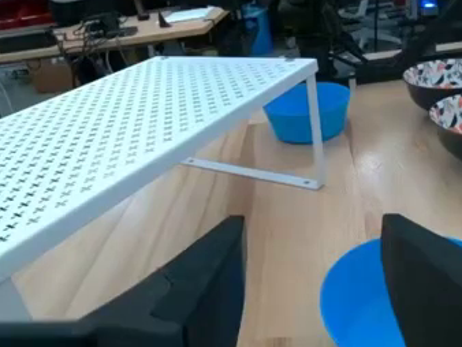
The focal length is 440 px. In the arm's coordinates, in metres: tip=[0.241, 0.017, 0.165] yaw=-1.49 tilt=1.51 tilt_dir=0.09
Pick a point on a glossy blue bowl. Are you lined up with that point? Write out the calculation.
Glossy blue bowl: at (360, 321)
Going straight down, the gripper lands: below the picture
Gap right in the picture ≈ 0.022 m
Gap up in the picture ≈ 0.136 m
Picture right, in the arm's axes = (cos(yaw), sin(yaw)) = (cos(-1.49), sin(-1.49)) = (0.081, -0.997)
Picture up, in the arm's axes = (-sin(yaw), cos(yaw)) = (0.997, 0.081)
Move = gap right · picture right + gap up · picture up = 0.022 · (0.081, -0.997) + 0.136 · (0.997, 0.081) = (0.137, -0.011) m
New position = tip + move = (0.241, 0.017) + (0.137, -0.011) = (0.378, 0.006) m
Length of the move = √(0.137² + (-0.011)²) = 0.137 m
Lined up (within 0.02 m)? 0.137 ≥ 0.02, so no
